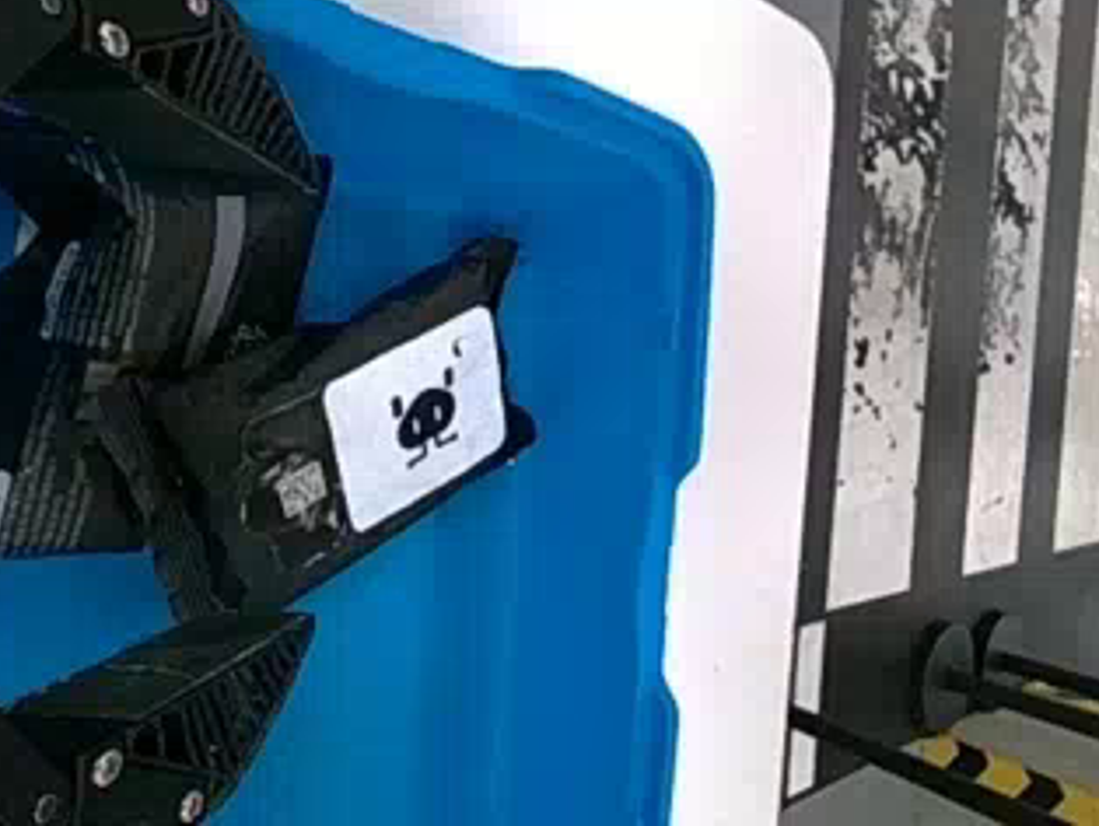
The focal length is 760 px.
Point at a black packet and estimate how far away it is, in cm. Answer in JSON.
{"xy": [285, 453], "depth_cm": 20.4}
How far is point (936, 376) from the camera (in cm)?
210.9
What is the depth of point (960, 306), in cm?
217.2
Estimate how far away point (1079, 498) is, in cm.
292.1
